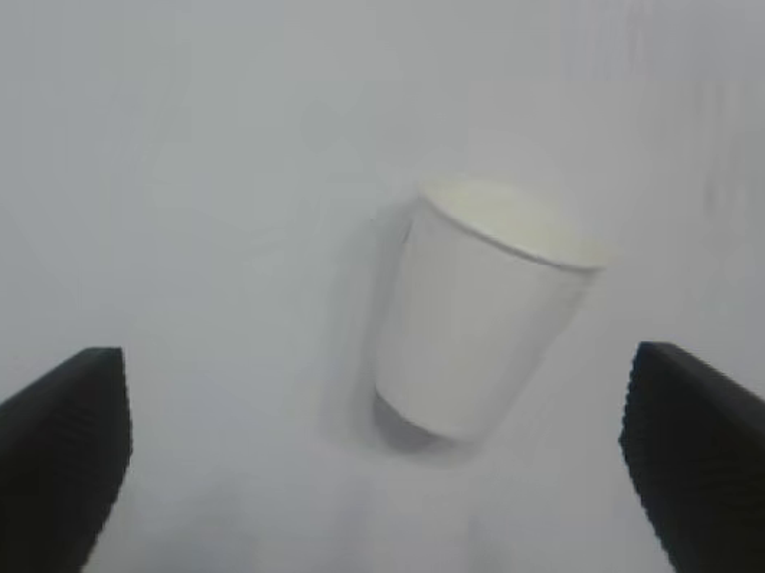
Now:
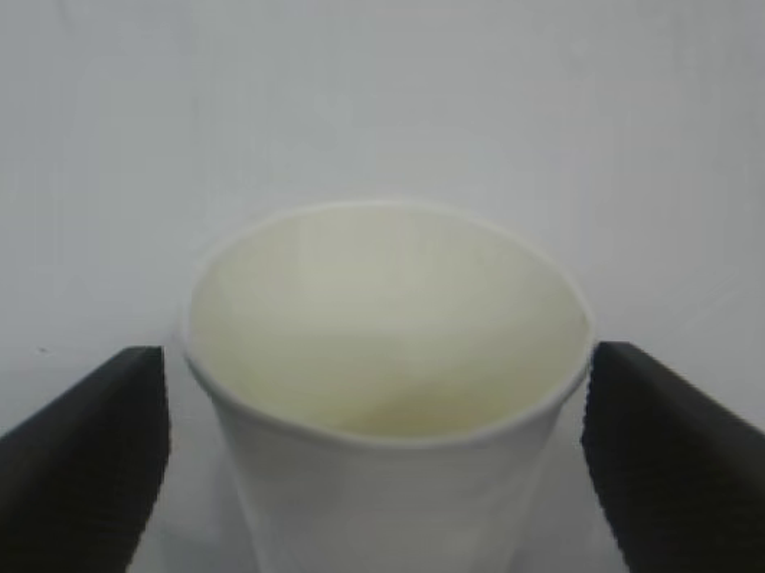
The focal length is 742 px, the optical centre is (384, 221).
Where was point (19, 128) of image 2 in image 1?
[277, 112]
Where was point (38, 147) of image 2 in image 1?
[284, 125]
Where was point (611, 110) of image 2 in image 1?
[615, 183]
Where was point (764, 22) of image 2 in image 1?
[706, 152]
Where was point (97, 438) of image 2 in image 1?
on the gripper
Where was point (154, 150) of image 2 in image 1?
[353, 142]
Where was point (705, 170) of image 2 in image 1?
[662, 230]
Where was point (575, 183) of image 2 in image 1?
[586, 223]
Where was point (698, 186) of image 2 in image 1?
[657, 239]
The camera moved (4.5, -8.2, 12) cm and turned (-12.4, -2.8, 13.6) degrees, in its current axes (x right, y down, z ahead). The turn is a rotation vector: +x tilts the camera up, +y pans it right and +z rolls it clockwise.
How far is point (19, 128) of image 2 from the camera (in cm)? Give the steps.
In image 1: (277, 112)
Lens distortion: small
With the camera's turn undone = (277, 112) rotated by (12.4, 2.8, -13.6) degrees = (266, -31)
Parallax in x = 266 − 19 = 247 px
Pixels from centre = 266 − 384 = -118 px
Depth = (focal length × move right − pixels from centre × move ahead) / parallax = (742 × 4.5 − (-118) × 12) / 247 = (3339 − (-1416)) / 247 = 4755 / 247 = 19.3 cm
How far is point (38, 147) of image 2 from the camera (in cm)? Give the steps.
In image 1: (284, 125)
Lens distortion: small
With the camera's turn undone = (284, 125) rotated by (12.4, 2.8, -13.6) degrees = (276, -19)
Parallax in x = 276 − 38 = 238 px
Pixels from centre = 276 − 384 = -108 px
Depth = (focal length × move right − pixels from centre × move ahead) / parallax = (742 × 4.5 − (-108) × 12) / 238 = (3339 − (-1296)) / 238 = 4635 / 238 = 19.5 cm
